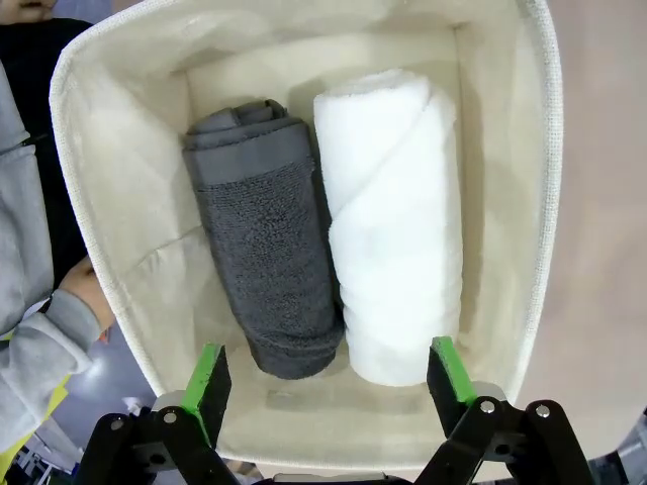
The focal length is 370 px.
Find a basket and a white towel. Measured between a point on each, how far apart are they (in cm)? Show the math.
Basket: at (100, 141), depth ~ 17.0 cm
White towel: at (394, 221), depth ~ 20.4 cm
Offset in the image plane ~ 16.9 cm
Depth offset = 20.4 - 17.0 = 3.4 cm
Total distance = sqrt(offset in the image plane**2 + depth offset**2) = sqrt(16.9**2 + 3.4**2) = 17.2 cm
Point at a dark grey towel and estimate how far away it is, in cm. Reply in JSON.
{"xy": [269, 244], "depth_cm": 22.2}
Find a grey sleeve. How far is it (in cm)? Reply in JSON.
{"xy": [39, 350], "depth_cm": 30.7}
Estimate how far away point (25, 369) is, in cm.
28.9
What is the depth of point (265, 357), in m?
0.26
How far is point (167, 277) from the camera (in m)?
0.23
